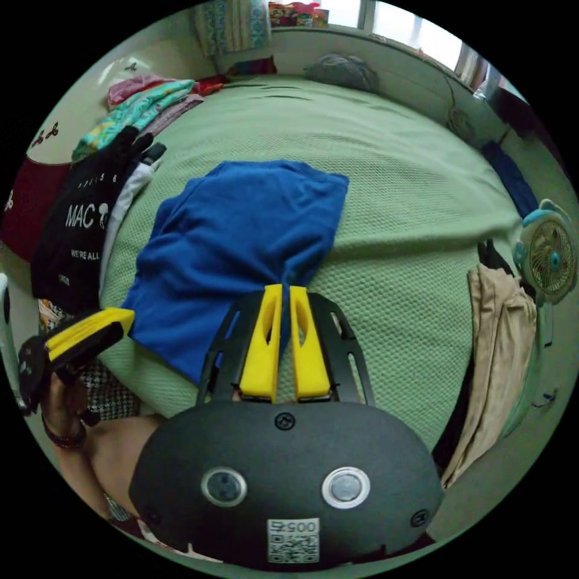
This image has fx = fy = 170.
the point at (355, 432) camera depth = 41 mm
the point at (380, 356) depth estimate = 182 mm
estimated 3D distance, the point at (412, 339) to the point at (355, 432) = 199 mm
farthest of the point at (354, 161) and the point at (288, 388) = The point at (354, 161)
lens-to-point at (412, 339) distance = 184 mm
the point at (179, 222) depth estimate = 188 mm
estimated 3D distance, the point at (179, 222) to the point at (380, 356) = 315 mm
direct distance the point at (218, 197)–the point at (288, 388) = 252 mm
